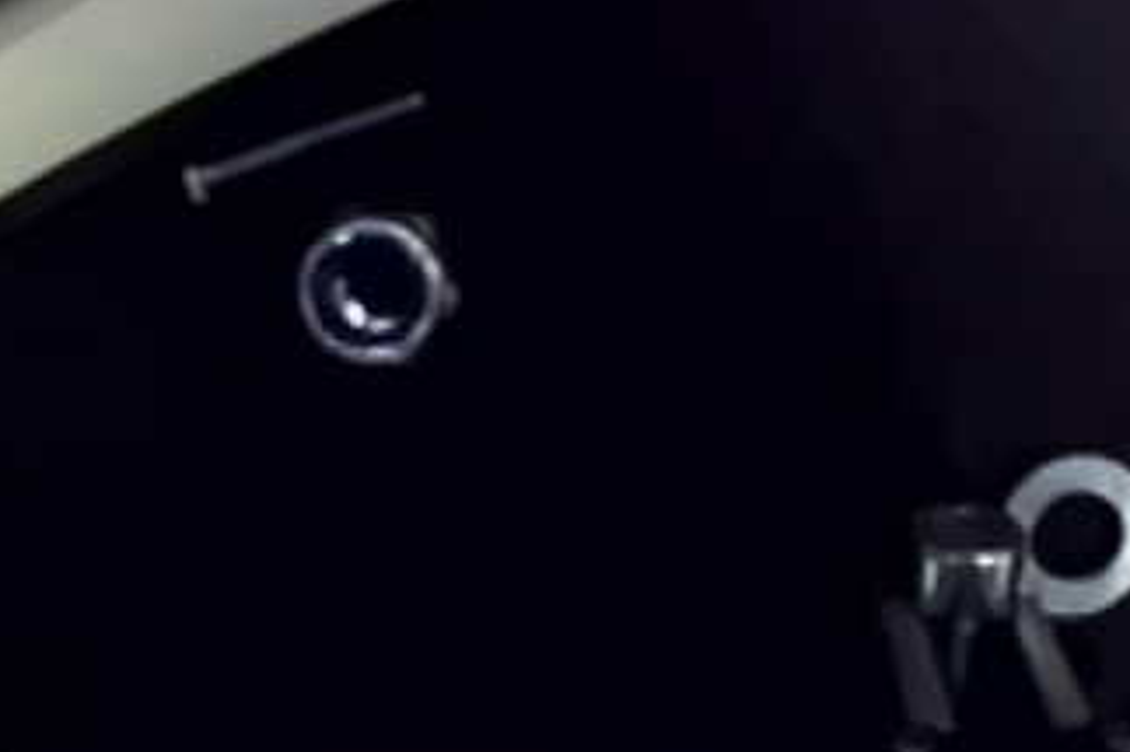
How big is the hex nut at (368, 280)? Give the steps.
Real span ≈ 1.9 cm
Endpoints: (339, 222), (408, 360)
Span in pixels = √((408 - 339)² + (360 - 222)²) = 154 px
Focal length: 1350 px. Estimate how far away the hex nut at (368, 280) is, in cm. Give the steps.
Depth = focal length × real span / span in pixels = 1350 × 1.9 / 154 = 16.7 cm
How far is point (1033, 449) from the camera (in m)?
0.172
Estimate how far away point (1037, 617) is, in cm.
16.8
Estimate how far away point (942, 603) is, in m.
0.170
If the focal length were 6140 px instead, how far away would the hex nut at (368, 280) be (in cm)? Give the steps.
Depth = focal length × real span / span in pixels = 6140 × 1.9 / 154 = 75.8 cm
